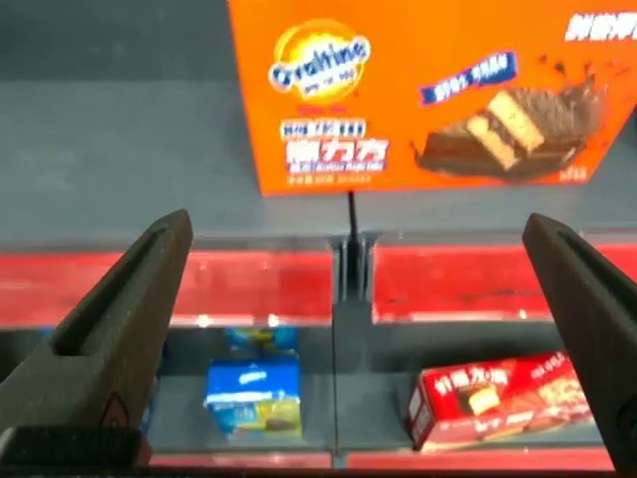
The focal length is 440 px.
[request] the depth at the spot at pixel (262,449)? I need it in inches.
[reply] 21in
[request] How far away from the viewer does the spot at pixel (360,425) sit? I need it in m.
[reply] 0.55m
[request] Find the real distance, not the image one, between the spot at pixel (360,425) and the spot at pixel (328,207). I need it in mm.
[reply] 410mm
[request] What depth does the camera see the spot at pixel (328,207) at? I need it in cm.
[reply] 23cm
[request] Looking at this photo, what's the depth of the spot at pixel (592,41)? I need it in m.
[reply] 0.17m
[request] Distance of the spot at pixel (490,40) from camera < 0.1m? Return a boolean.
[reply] false
